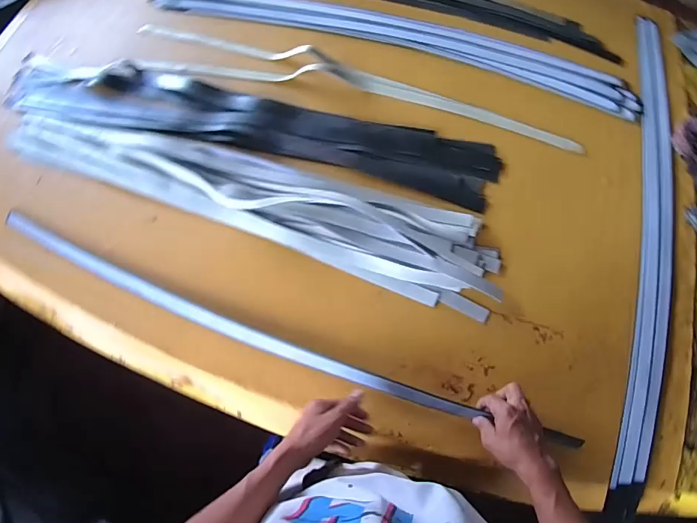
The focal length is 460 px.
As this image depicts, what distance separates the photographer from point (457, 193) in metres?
0.76

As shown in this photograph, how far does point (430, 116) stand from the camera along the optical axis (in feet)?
2.62

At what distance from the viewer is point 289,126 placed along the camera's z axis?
2.674 ft

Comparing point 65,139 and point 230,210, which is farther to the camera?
point 65,139

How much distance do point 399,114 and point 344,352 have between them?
431 millimetres

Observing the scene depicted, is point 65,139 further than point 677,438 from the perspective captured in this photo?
Yes

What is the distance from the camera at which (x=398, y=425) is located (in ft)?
2.12

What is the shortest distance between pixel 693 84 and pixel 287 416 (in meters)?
1.14

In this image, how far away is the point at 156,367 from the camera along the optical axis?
2.395 feet

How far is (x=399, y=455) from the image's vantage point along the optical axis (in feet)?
2.15

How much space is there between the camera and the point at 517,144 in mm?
790

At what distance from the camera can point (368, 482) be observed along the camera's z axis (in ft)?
1.60

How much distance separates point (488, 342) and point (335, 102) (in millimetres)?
502

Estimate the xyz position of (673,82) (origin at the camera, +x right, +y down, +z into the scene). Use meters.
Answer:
(0.749, -0.401, 0.811)

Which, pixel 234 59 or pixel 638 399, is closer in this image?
pixel 638 399

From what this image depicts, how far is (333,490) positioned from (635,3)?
127.7 centimetres

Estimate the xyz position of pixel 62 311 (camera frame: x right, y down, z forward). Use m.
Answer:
(-0.554, 0.108, 0.764)

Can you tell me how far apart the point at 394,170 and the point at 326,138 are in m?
0.14

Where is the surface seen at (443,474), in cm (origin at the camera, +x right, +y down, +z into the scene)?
(13.7, 32.5, 63.7)

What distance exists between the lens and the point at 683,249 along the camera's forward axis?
2.275 feet

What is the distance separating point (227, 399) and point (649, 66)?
1.11 meters
